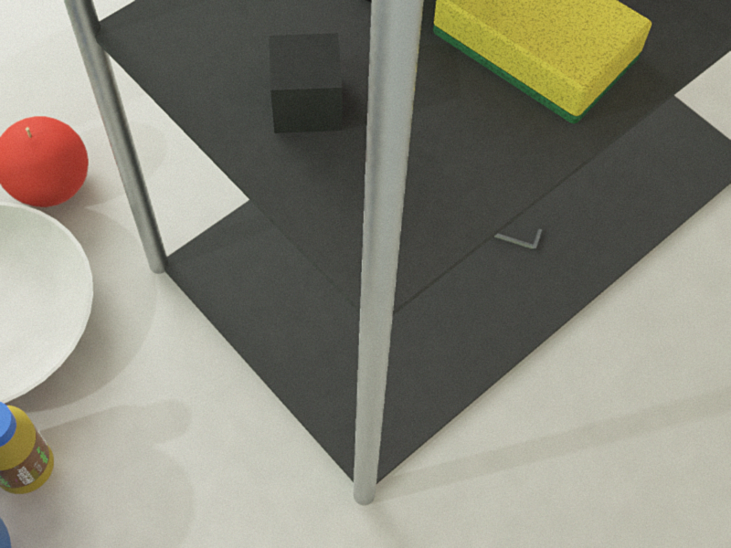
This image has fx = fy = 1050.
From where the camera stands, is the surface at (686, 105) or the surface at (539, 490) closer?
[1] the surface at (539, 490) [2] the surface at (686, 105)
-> [1]
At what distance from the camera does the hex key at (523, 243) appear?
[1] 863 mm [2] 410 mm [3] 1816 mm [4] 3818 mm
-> [1]
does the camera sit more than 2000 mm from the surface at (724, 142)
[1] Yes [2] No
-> [2]
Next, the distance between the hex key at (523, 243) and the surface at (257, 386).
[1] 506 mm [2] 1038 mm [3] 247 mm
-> [3]
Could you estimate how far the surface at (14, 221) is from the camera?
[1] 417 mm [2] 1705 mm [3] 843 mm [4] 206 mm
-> [3]
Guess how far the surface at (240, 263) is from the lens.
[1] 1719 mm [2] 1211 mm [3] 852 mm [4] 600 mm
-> [3]
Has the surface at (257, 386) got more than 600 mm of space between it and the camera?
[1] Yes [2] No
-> [1]
